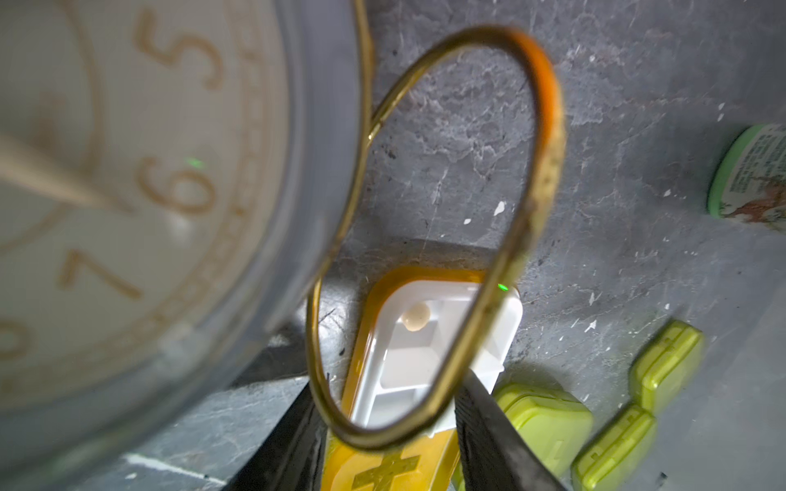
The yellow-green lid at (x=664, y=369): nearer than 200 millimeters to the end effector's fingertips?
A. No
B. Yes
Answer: A
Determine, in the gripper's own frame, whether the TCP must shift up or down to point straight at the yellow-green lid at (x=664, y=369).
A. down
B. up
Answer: A
